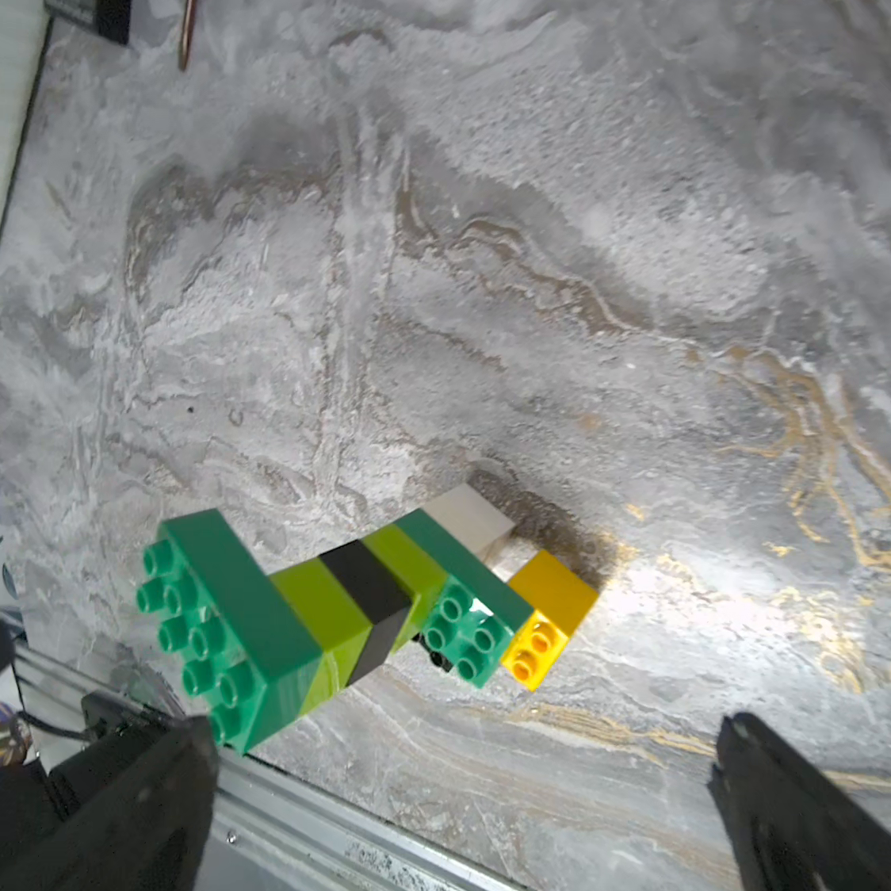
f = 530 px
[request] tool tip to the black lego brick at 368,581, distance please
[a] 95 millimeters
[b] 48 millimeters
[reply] [a]
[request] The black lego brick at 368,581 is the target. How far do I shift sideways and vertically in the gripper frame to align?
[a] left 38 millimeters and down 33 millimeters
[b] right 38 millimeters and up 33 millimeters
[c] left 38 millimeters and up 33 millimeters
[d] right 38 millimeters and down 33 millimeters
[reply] [a]
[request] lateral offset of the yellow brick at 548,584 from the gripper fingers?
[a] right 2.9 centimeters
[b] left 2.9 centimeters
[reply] [a]
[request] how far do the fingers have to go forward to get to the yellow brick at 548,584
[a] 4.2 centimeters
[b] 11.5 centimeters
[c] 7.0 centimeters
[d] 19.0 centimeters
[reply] [b]
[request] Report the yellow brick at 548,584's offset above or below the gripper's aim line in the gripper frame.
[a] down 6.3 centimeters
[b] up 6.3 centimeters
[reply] [a]
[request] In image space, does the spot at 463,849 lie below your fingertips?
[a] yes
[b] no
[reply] [a]
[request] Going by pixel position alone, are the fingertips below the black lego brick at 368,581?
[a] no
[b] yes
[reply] [b]
